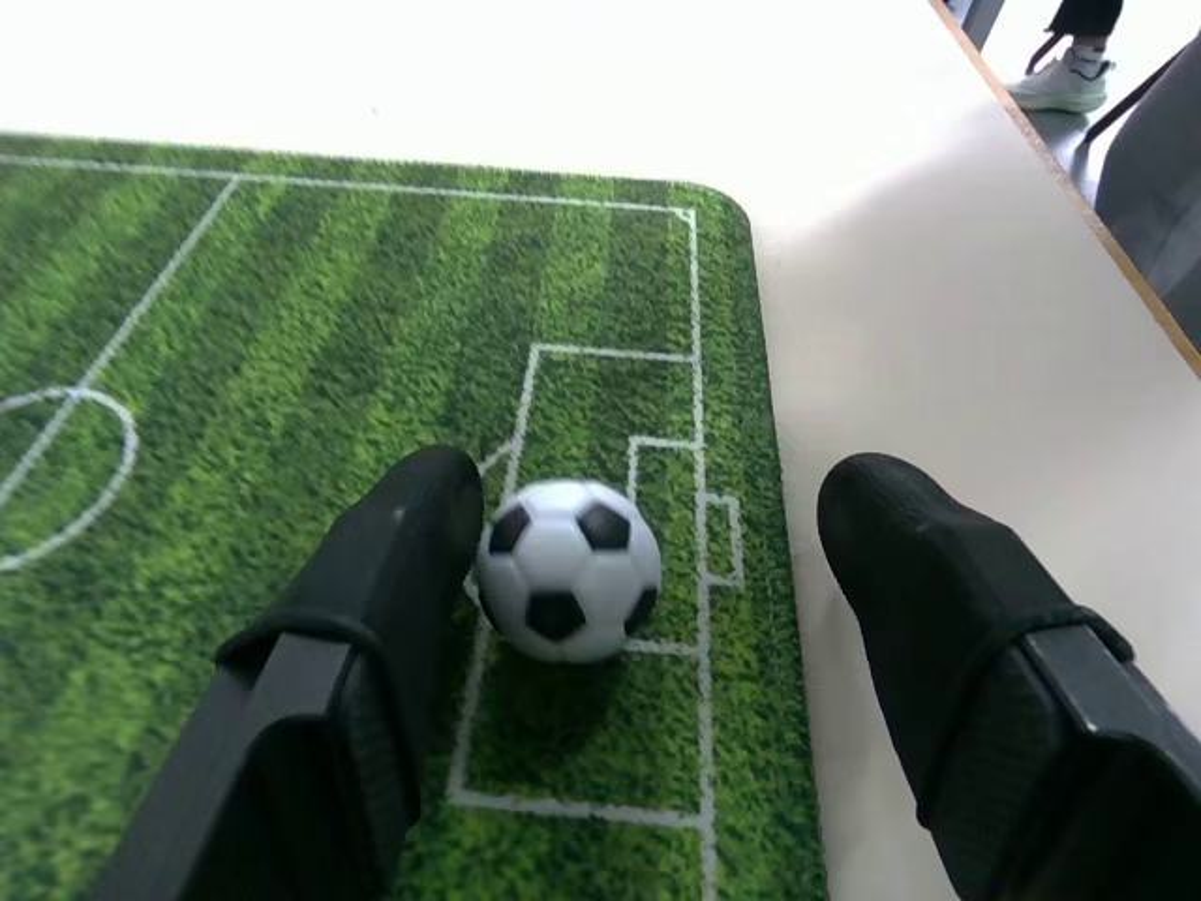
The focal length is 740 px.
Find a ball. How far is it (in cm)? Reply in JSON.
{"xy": [569, 567], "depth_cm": 9.0}
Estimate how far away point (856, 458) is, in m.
0.10
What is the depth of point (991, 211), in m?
0.18
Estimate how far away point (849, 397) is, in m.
0.14
